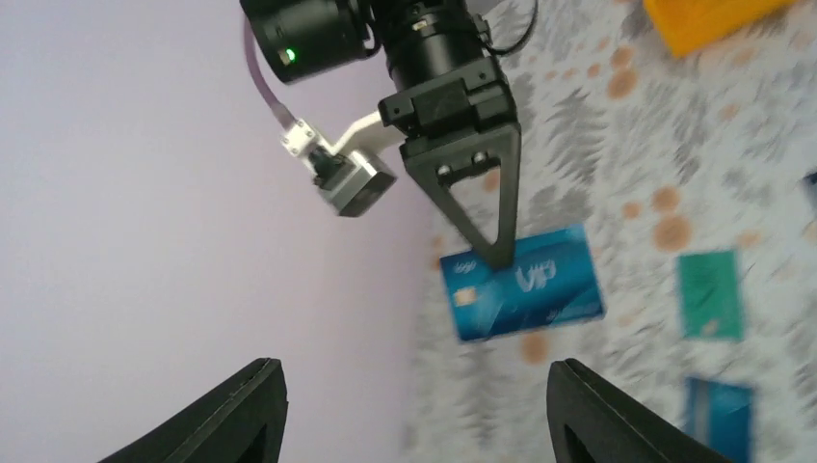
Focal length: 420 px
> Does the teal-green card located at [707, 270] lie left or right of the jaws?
Right.
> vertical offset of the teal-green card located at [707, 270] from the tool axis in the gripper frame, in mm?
Down: 137 mm.
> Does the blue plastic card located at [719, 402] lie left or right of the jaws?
Right.
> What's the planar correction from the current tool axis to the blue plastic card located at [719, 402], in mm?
Right: 276 mm; down: 229 mm.
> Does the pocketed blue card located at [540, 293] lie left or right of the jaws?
Right.
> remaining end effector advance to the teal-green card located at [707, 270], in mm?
Roughly 285 mm.
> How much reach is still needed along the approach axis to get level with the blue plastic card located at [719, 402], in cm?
Roughly 20.6 cm.
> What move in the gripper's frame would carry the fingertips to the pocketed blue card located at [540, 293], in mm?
Right: 70 mm; down: 61 mm; forward: 128 mm.
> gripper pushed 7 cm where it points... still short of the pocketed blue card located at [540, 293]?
Yes.
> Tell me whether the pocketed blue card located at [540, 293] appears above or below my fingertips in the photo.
Above.
